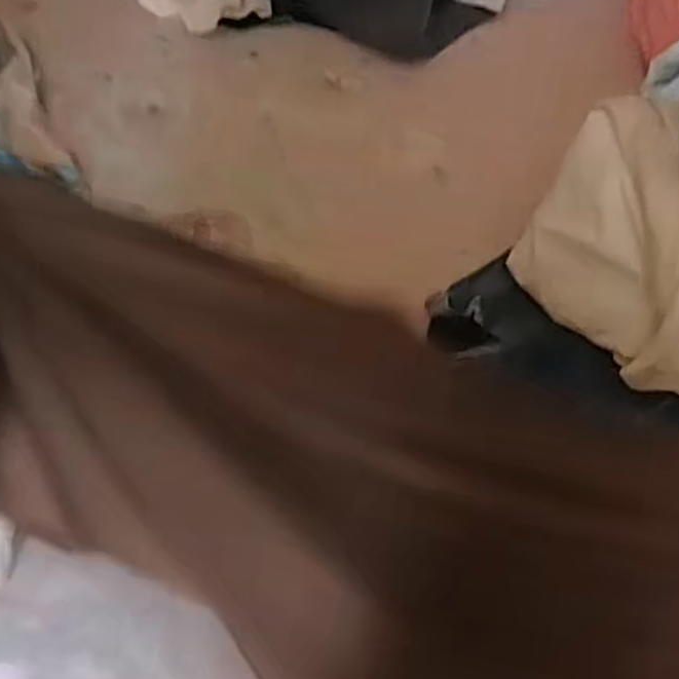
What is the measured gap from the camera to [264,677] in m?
0.624

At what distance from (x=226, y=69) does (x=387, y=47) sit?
0.233 meters

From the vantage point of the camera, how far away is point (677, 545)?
615 millimetres

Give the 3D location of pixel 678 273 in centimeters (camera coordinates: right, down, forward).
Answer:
(28.8, -5.3, 64.5)

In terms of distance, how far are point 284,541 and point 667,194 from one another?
1.469ft

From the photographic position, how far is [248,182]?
1031mm

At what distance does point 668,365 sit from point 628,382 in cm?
4.0

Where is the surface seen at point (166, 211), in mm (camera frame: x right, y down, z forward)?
(-212, -152, 999)

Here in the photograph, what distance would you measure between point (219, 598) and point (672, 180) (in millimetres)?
530

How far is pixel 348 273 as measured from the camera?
96.1 cm

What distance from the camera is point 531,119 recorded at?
104.0cm

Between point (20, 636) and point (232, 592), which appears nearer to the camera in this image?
point (232, 592)

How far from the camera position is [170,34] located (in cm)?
122.8

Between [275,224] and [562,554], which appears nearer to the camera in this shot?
[562,554]

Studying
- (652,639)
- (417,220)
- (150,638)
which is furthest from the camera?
(417,220)

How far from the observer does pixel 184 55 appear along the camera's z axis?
1.206 m

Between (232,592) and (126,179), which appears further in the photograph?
(126,179)

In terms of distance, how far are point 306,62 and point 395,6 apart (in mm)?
155

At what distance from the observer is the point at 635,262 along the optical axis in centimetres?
68.7

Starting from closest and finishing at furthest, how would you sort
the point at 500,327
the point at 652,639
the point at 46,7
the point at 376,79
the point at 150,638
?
1. the point at 652,639
2. the point at 150,638
3. the point at 500,327
4. the point at 376,79
5. the point at 46,7

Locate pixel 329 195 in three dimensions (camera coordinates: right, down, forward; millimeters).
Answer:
(-10, -176, 1013)

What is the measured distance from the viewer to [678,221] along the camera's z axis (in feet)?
2.139

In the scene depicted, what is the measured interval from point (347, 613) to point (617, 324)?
1.189 ft
